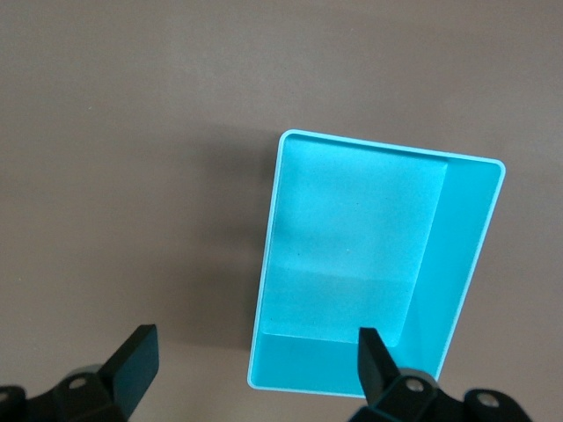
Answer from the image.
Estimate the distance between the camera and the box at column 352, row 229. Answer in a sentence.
The camera is 0.478 metres from the box at column 352, row 229.
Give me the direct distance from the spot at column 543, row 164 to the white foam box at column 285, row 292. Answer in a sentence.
I can't tell, because I don't see any white foam box.
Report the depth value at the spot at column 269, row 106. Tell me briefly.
It's 0.429 metres away.
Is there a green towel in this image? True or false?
false
